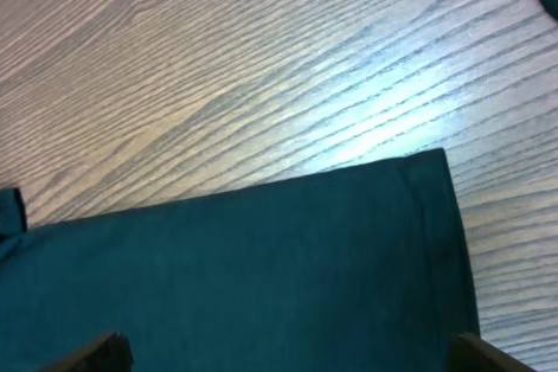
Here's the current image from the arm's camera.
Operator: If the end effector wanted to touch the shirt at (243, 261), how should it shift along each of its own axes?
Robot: 31 mm left, 73 mm down, 159 mm forward.
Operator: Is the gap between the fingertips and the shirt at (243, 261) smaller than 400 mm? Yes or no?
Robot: Yes.
